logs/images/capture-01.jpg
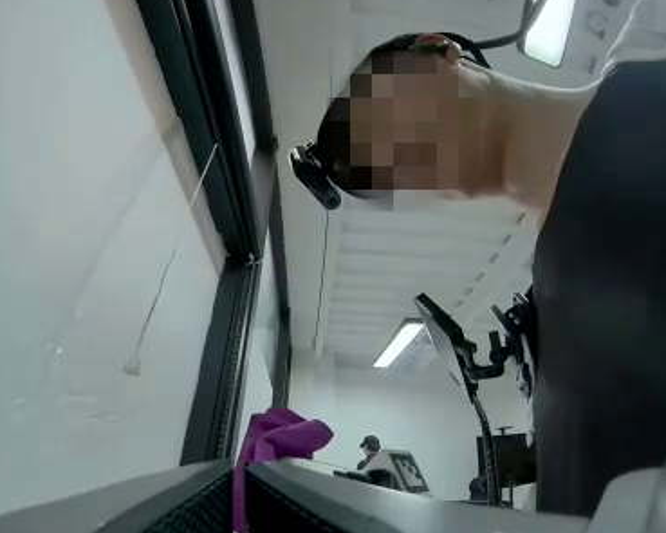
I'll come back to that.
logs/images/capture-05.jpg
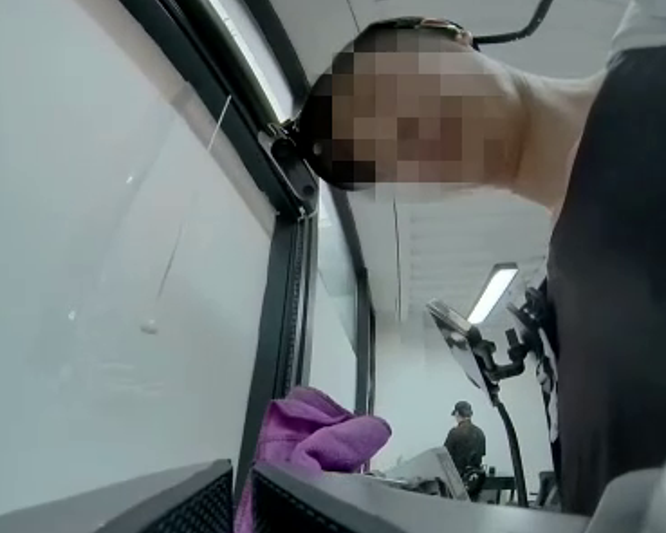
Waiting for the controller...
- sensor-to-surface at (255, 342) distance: 589 millimetres.
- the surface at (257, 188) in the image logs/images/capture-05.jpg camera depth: 706 millimetres.
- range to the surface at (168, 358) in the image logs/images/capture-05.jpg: 322 millimetres.
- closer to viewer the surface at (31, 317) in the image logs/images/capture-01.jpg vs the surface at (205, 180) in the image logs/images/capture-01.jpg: The surface at (31, 317) in the image logs/images/capture-01.jpg.
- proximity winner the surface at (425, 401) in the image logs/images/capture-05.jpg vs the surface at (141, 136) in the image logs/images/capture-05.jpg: The surface at (141, 136) in the image logs/images/capture-05.jpg.
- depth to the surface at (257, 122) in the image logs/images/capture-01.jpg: 1379 millimetres.
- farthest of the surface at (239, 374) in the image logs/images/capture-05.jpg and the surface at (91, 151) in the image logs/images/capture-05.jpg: The surface at (239, 374) in the image logs/images/capture-05.jpg.
